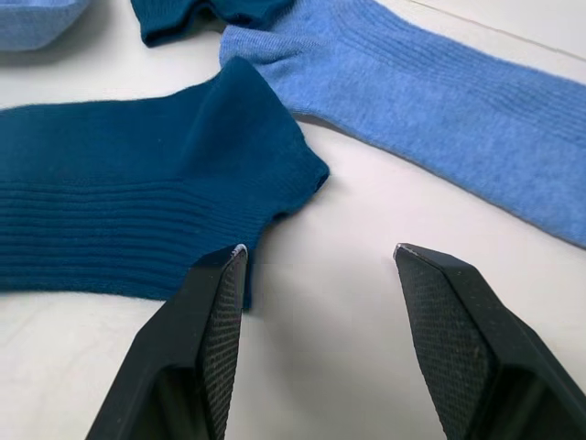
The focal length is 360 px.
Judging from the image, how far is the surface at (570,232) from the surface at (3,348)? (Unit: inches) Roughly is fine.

~7 inches

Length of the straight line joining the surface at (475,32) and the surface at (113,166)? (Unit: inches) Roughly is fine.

~7 inches

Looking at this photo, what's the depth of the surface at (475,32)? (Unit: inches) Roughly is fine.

~7 inches

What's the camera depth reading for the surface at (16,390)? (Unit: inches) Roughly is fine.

~4 inches

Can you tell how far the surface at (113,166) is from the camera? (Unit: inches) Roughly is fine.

~5 inches

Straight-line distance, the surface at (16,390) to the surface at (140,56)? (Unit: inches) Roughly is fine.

~5 inches

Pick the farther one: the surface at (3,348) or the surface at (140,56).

The surface at (140,56)

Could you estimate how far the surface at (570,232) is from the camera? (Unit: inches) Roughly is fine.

~5 inches

